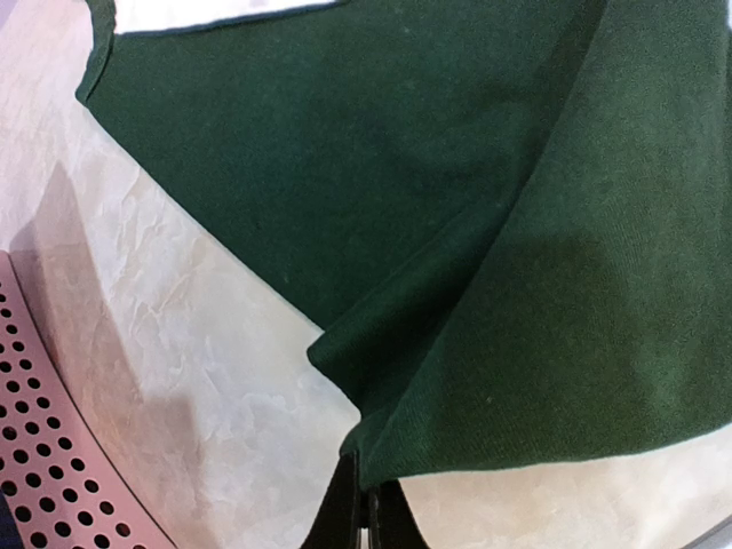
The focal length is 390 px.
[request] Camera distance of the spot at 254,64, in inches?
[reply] 5.6 in
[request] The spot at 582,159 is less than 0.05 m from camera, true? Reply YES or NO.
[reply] NO
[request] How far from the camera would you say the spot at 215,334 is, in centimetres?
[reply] 15.0 cm
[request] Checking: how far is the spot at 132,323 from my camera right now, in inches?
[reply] 6.6 in
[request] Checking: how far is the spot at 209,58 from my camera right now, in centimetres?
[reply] 15.1 cm
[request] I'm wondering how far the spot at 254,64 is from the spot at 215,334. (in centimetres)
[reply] 11.2 cm
